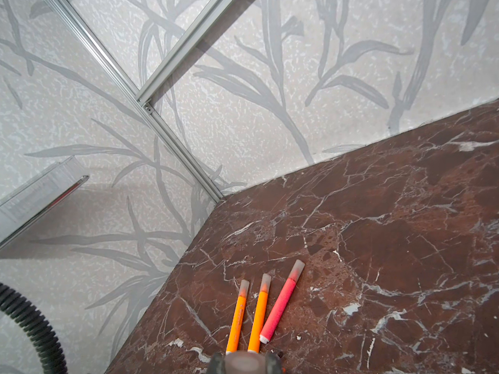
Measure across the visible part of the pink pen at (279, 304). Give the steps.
Real span ≈ 13.3 cm
Edges: (262, 342), (300, 260)
Span in pixels = √((300 - 262)² + (342 - 260)²) = 90 px
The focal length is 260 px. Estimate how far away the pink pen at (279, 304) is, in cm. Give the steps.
Depth = focal length × real span / span in pixels = 260 × 13.3 / 90 = 38.4 cm
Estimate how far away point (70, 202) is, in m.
0.664
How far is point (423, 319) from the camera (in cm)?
26.7
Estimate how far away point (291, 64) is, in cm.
56.0
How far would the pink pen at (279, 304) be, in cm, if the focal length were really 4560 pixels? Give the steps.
Depth = focal length × real span / span in pixels = 4560 × 13.3 / 90 = 673.9 cm
